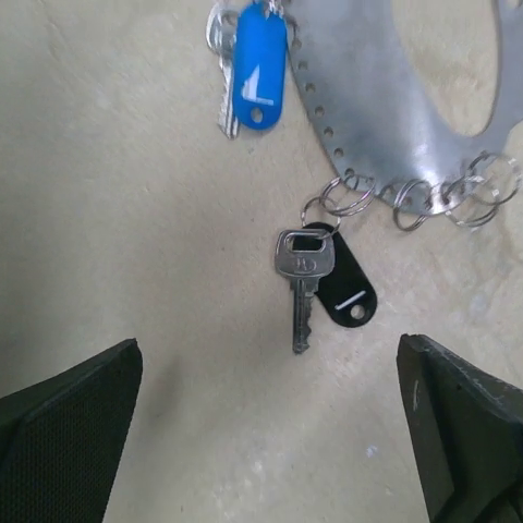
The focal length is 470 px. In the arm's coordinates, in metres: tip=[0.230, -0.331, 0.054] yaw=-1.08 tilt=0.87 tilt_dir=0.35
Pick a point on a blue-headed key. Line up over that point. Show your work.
Blue-headed key: pixel (260, 51)
Where the gripper would land: (262, 325)
Gap right in the image ≈ -0.003 m
Gap up in the image ≈ 0.109 m
Image right, in the arm's axes = (cos(yaw), sin(yaw)) = (cos(-1.08), sin(-1.08)) = (0.471, -0.882)
Image up, in the arm's axes = (-sin(yaw), cos(yaw)) = (0.882, 0.471)
Move = gap right × image right + gap up × image up = -0.003 × (0.471, -0.882) + 0.109 × (0.882, 0.471) = (0.095, 0.054) m
New position = tip + move = (0.230, -0.331) + (0.095, 0.054) = (0.325, -0.277) m
Length of the move = √(0.095² + 0.054²) = 0.109 m
Lined up before the move (within 0.02 m)? 0.109 ≥ 0.02, so no
